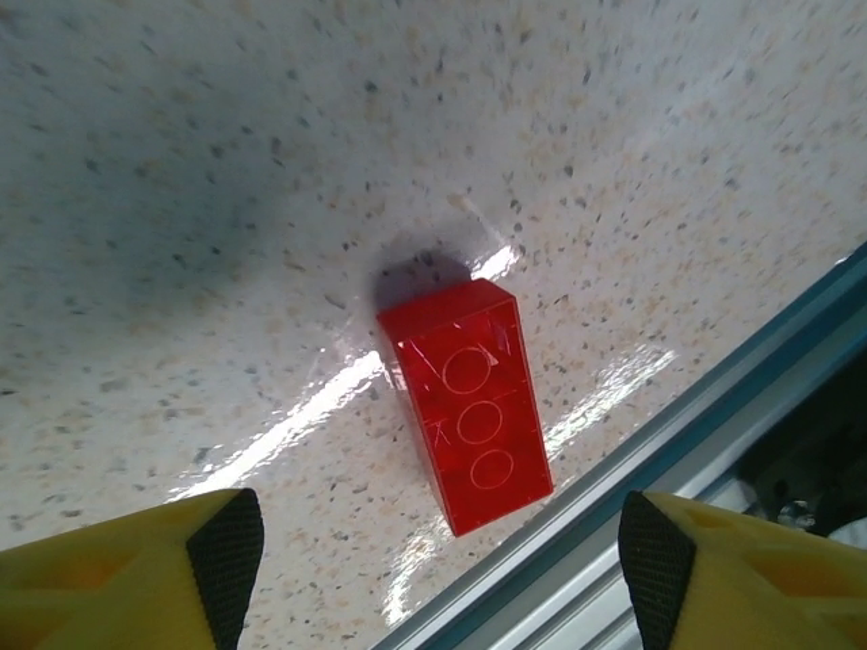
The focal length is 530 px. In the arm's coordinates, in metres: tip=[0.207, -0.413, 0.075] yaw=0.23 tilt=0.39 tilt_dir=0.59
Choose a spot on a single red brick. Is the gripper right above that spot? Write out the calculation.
Single red brick: at (468, 406)
Spot straight below the gripper: (363, 379)
Error right in the picture: about 0.021 m
Error up in the picture: about -0.001 m
Picture right, in the arm's axes = (cos(yaw), sin(yaw)) = (cos(0.23), sin(0.23)) = (0.974, 0.228)
Picture up, in the arm's axes = (-sin(yaw), cos(yaw)) = (-0.228, 0.974)
Move = error right * picture right + error up * picture up = 0.021 * (0.974, 0.228) + (-0.001) * (-0.228, 0.974) = (0.021, 0.004) m
Goal = tip + move = (0.207, -0.413) + (0.021, 0.004) = (0.228, -0.409) m
Distance to move = sqrt(0.021^2 + 0.004^2) = 0.021 m
Lined up (within 0.02 m)? 0.021 >= 0.02, so no
